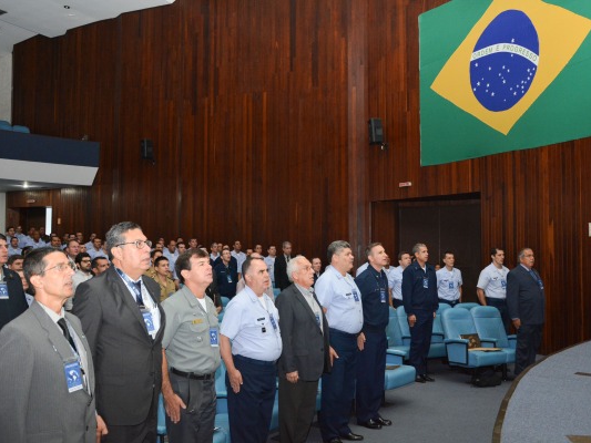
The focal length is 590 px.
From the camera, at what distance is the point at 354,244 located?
31.6 feet

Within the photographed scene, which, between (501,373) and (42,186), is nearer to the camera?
(501,373)

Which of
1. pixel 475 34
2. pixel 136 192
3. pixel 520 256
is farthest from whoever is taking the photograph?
pixel 136 192

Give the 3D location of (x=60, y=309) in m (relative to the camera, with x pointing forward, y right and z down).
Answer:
(2.13, -0.84, 0.32)

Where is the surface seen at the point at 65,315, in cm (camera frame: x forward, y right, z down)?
(217, -84, 34)

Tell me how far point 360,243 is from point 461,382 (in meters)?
4.02

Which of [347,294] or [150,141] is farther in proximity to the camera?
[150,141]

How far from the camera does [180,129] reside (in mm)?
12415

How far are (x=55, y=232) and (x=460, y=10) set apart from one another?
36.4 feet

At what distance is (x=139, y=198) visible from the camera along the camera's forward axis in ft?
43.1

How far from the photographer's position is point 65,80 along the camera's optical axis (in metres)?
14.6

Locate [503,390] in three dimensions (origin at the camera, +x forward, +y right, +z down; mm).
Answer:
(5521, 1936, 1571)

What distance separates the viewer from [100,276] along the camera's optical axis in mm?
2480

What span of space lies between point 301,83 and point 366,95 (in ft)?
4.68

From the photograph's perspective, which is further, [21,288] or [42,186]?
[42,186]

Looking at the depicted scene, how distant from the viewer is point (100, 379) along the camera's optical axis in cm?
237

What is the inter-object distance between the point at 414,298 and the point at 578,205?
7.98ft

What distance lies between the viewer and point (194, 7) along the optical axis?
12197mm

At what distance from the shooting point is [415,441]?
4.08 m

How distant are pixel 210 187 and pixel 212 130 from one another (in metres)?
1.15

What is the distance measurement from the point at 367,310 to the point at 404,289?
62.2 inches

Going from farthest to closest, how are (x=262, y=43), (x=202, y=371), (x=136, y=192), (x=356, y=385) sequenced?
1. (x=136, y=192)
2. (x=262, y=43)
3. (x=356, y=385)
4. (x=202, y=371)

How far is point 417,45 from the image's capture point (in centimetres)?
889
